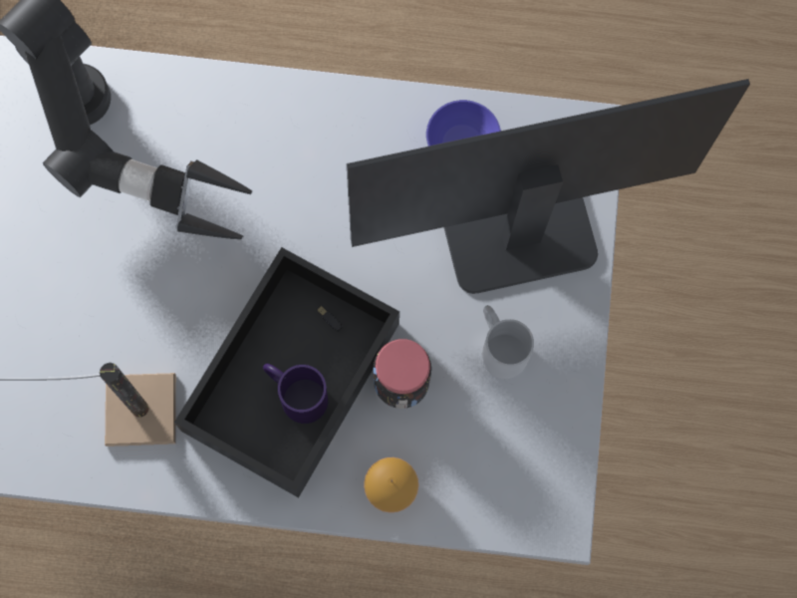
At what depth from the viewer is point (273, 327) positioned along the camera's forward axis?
2130 millimetres

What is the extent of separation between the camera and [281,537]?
9.615 feet

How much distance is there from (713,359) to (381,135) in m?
1.152

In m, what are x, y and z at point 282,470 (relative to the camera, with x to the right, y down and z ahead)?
(-0.169, 0.251, 2.073)

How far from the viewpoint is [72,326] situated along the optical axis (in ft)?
6.984

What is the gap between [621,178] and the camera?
2039 mm

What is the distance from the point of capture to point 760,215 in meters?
3.132

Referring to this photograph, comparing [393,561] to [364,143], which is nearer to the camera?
[364,143]

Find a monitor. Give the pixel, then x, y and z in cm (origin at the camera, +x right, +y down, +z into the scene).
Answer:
(533,183), at (18.1, -15.4, 190.2)

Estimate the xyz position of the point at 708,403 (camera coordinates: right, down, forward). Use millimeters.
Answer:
(660, 221, 3019)

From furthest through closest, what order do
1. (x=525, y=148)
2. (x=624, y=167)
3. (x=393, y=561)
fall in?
(x=393, y=561)
(x=624, y=167)
(x=525, y=148)

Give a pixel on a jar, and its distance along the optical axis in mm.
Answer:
(401, 374), 2002 mm

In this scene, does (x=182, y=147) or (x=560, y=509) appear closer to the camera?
(x=560, y=509)

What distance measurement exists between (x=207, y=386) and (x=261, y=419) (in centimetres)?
9.8

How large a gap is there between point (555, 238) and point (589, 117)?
0.418m

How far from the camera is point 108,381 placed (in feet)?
6.040

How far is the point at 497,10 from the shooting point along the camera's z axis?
10.679 ft

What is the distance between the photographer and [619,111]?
5.819 ft

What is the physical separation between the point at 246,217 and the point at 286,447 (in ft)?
1.185
